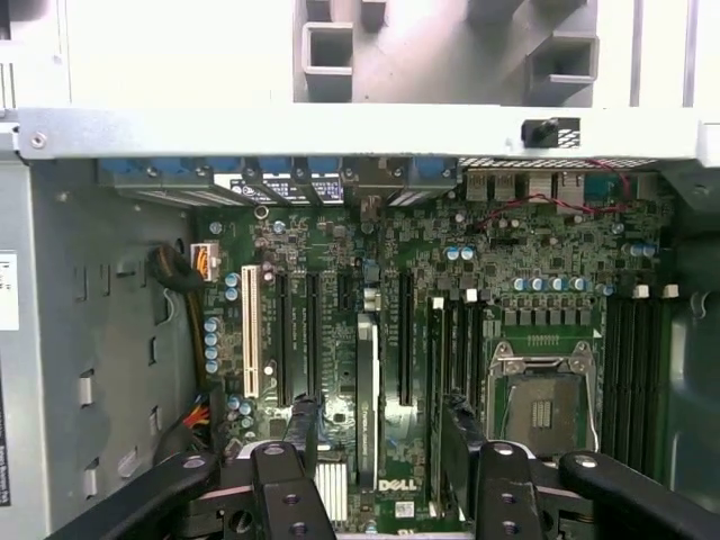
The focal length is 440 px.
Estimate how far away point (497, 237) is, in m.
0.29
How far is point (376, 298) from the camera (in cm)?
23.1
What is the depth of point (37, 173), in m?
0.15
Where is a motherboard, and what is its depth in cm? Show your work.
Position in the image: (476, 291)
Endpoints: (206, 369), (606, 340)
Size in the image = √((606 - 206)² + (369 - 340)²) = 401 px
Actual size ≈ 27.3 cm
Depth = focal length × actual size / size in the image = 440 × 27.3 / 401 = 30.0 cm
